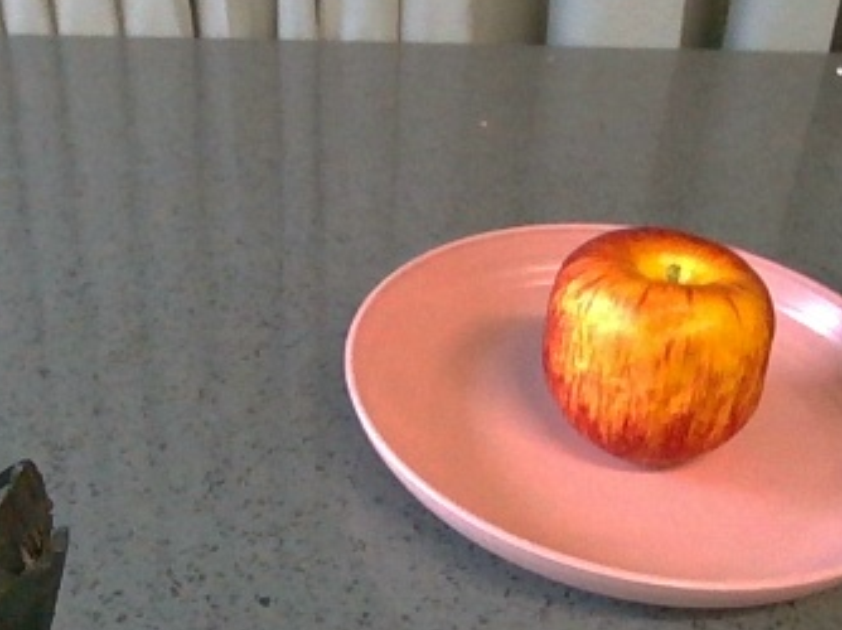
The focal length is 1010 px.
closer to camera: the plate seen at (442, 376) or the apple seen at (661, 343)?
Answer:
the apple
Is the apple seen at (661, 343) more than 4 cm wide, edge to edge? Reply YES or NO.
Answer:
YES
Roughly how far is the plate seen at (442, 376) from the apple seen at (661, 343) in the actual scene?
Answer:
93 mm
